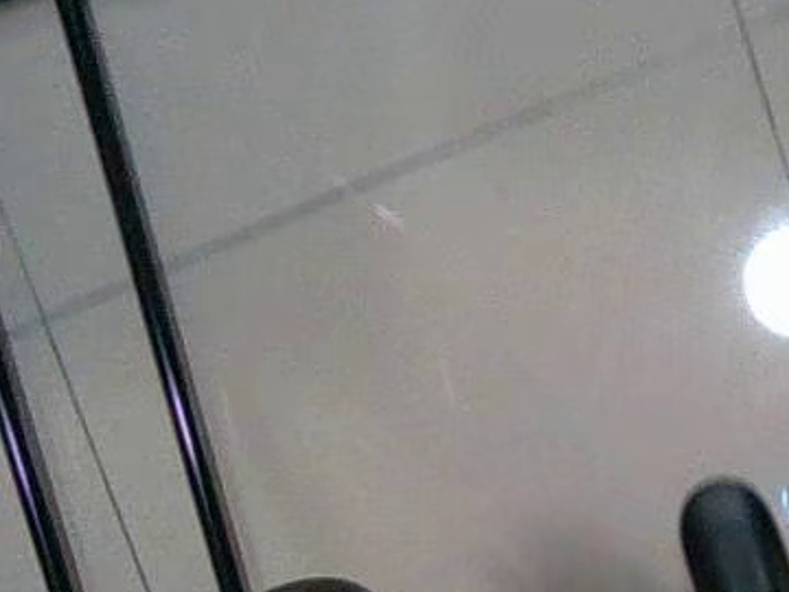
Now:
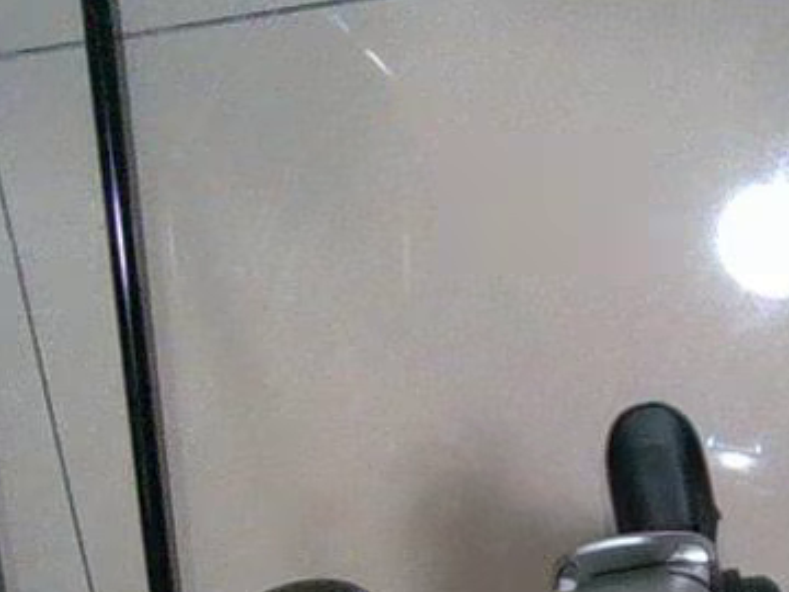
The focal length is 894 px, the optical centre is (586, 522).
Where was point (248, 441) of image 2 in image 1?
hidden
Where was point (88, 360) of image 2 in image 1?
[181, 553]
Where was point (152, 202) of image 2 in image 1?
[212, 400]
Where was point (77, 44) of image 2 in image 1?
[127, 284]
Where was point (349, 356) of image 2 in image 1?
[411, 498]
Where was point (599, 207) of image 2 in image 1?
[612, 311]
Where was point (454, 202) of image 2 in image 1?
[479, 338]
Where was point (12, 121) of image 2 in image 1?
[83, 359]
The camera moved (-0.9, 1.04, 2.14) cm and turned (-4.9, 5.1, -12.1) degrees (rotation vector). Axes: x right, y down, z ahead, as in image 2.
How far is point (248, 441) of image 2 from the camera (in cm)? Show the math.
In image 1: hidden, so can't triangulate
Depth ≈ 63.6 cm
